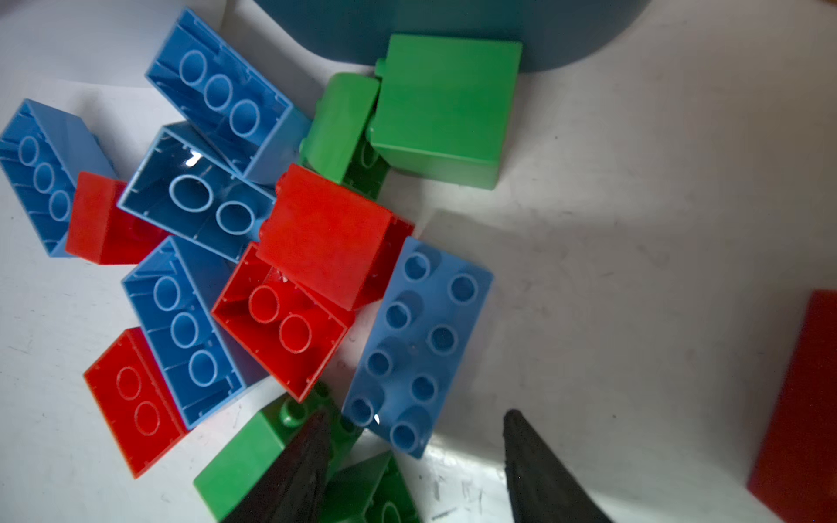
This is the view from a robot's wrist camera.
**Question:** If the box drawn around the oblong blue lego at [184, 193] is expanded until it covers the small blue brick at [434, 298] too, which vertical edge of the box stays where it was, the left or right one?
**Answer:** left

**Question:** Suppose the oblong blue lego at [184, 193] is to be moved into the small blue brick at [434, 298]'s column of the photo. Is the needed shift toward the left?
**Answer:** no

